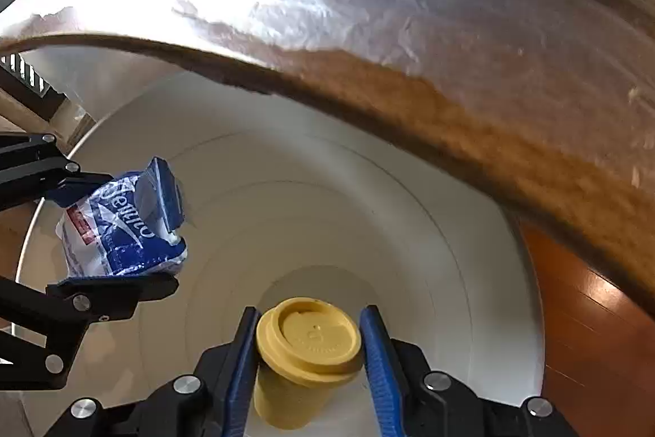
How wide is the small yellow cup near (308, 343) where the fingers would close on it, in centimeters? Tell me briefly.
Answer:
The small yellow cup near (308, 343): about 3.0 cm.
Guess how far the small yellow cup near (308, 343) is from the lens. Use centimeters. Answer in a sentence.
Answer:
The small yellow cup near (308, 343) sits about 10.5 cm away.
